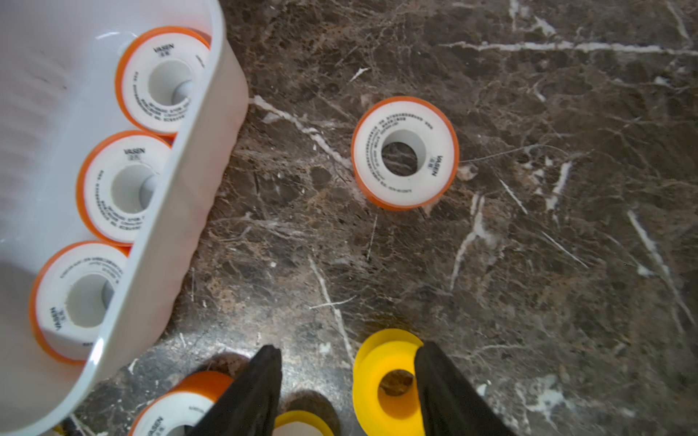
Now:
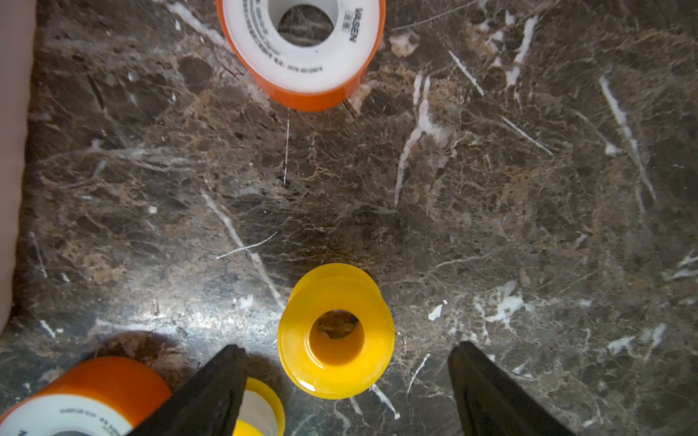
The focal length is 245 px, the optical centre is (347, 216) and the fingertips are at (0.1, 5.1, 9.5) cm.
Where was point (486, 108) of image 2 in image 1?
[529, 224]
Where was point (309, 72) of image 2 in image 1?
[402, 192]
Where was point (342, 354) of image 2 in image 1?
[397, 411]
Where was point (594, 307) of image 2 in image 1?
[639, 419]
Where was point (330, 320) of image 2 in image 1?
[388, 378]
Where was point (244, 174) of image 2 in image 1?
[340, 248]
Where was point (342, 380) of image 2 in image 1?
[399, 434]
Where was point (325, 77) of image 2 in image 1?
[411, 196]
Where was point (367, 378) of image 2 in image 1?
out of view
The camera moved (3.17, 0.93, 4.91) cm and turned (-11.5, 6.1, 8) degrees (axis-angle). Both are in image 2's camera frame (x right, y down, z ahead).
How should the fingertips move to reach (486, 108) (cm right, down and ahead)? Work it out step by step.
Same point in image 1: (529, 224)
Lens distortion: small, but non-square pixels can throw off triangulation
Depth ≈ 14.3 cm
Right of the camera ≈ 8.1 cm
Down from the camera ≈ -5.9 cm
From the fingertips = (right, down, depth) − fingertips = (8.1, -5.9, 14.3) − (0.1, 5.1, 9.5) = (8.0, -11.0, 4.8) cm
If I closed now, would that point be between the fingertips? no
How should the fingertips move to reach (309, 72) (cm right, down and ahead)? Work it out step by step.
Same point in image 1: (402, 192)
Lens distortion: small, but non-square pixels can throw off triangulation
Depth ≈ 10.9 cm
Right of the camera ≈ -1.7 cm
Down from the camera ≈ -6.0 cm
From the fingertips = (right, down, depth) − fingertips = (-1.7, -6.0, 10.9) − (0.1, 5.1, 9.5) = (-1.8, -11.1, 1.4) cm
If I closed now, would that point be between the fingertips? no
